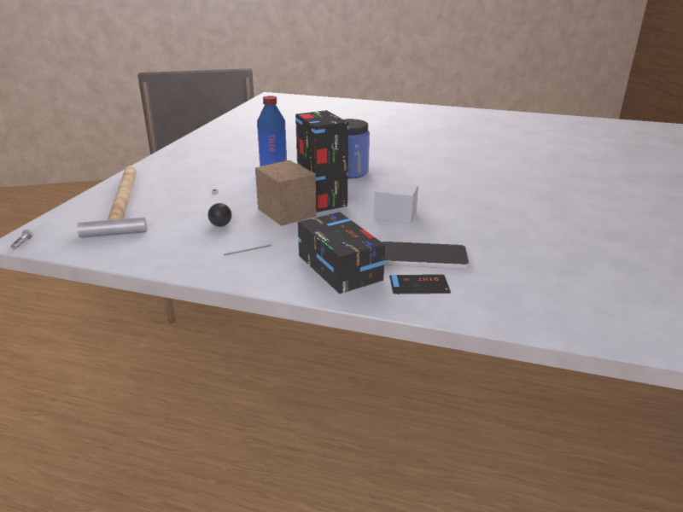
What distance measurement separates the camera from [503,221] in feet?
3.469

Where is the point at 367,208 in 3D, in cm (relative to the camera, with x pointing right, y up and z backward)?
(5.0, 9.2, -110.5)

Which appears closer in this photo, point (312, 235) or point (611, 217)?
point (312, 235)

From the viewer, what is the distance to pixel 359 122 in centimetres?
122.8

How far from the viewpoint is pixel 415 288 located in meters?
0.848

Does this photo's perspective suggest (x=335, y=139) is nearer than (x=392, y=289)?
No

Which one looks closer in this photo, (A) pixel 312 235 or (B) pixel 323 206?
(A) pixel 312 235

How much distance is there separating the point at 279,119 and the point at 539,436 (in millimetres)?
1190

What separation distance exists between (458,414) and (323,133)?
1100 mm

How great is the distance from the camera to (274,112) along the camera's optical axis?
47.37 inches

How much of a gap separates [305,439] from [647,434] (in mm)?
1016

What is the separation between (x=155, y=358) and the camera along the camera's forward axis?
6.533 ft

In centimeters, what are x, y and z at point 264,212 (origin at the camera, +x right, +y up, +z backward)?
(-14.6, 8.2, -107.9)

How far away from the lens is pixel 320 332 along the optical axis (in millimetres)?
2131

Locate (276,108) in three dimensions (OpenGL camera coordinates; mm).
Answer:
(-138, 311, -1207)

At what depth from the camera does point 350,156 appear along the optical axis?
1.214m

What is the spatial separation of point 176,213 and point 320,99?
93.2 centimetres

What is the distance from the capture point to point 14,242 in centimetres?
94.6

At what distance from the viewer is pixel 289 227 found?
103.0 cm

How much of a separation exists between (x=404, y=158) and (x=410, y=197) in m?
0.366

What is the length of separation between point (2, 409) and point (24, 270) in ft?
3.565
